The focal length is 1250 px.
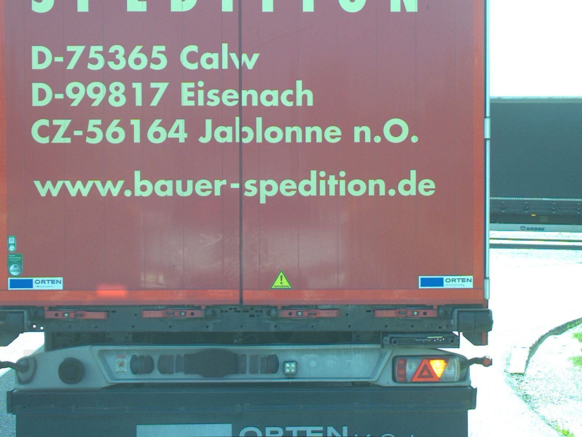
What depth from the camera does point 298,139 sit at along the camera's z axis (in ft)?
21.3

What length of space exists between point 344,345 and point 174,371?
218cm

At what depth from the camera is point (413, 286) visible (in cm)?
663

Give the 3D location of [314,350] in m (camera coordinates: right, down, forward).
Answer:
(0.16, 0.89, 8.54)

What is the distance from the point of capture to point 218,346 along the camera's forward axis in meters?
8.66

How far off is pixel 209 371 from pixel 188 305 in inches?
16.1

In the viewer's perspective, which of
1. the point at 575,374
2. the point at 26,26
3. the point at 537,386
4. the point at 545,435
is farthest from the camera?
the point at 575,374

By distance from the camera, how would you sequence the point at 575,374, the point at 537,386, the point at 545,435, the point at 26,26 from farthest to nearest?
the point at 575,374, the point at 537,386, the point at 545,435, the point at 26,26

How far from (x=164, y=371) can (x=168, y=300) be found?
430 mm

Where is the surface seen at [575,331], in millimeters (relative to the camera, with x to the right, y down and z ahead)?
(3175, 1245, 13913)

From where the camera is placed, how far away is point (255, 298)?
631 centimetres

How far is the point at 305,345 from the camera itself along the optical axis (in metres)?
8.52

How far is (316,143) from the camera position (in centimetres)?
646

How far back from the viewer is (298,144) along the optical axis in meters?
6.49

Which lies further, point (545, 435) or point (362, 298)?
point (545, 435)

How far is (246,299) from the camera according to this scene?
20.7 ft

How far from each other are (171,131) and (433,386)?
1.89 metres

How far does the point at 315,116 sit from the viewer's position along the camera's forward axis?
6.39 meters

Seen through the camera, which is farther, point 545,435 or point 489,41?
point 545,435

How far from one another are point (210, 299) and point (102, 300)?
1.80 ft

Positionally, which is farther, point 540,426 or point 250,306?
point 540,426

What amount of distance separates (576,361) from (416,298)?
5.86 meters

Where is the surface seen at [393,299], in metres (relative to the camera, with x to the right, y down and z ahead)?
(0.52, 0.41, 6.35)
